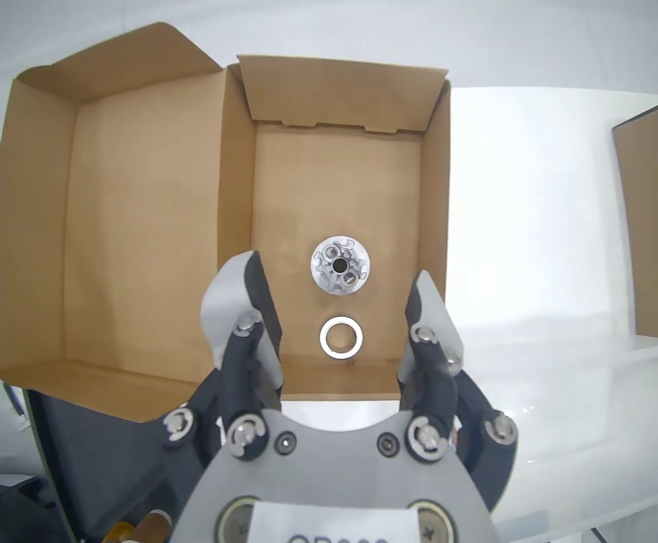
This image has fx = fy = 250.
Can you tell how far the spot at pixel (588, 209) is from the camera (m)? 0.298 m
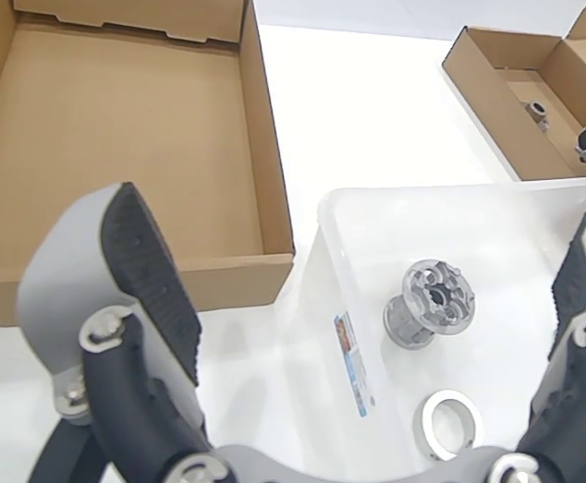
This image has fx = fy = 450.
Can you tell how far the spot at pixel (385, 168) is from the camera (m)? 0.453 m
